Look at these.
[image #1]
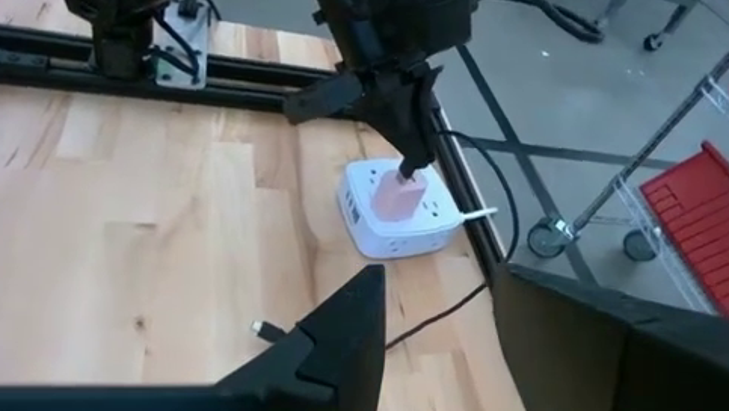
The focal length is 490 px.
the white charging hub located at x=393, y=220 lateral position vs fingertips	9 millimeters to the left.
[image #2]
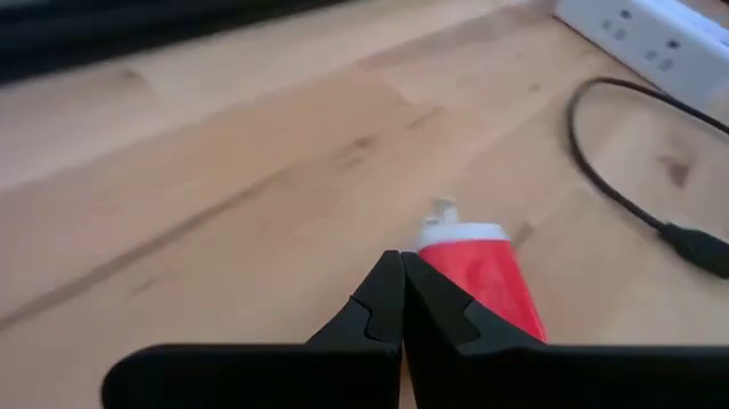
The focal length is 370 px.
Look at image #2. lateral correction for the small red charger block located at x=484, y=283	24 millimeters to the right.
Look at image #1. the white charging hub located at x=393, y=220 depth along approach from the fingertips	332 millimeters.
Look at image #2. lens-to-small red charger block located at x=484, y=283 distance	106 millimeters.
